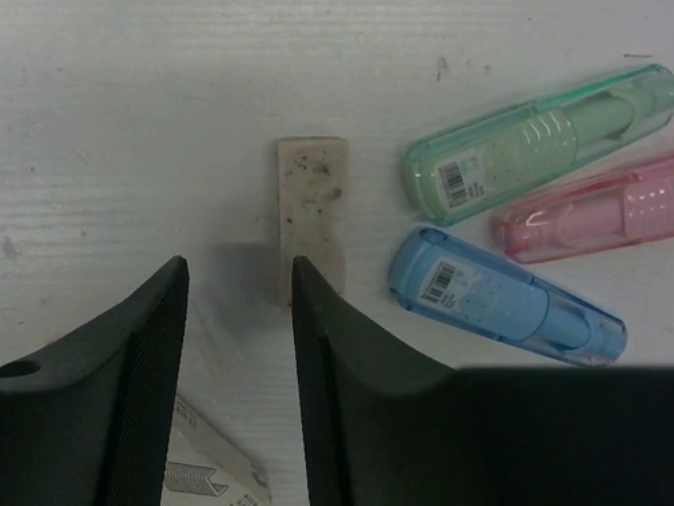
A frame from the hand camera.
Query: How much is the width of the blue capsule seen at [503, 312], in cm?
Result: About 2.4 cm
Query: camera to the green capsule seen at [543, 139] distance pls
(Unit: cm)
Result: About 15.2 cm
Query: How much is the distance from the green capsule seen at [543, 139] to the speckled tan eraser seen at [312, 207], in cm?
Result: About 7.0 cm
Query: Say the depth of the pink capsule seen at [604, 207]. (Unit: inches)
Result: About 6.3 in
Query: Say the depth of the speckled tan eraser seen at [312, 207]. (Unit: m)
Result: About 0.156 m
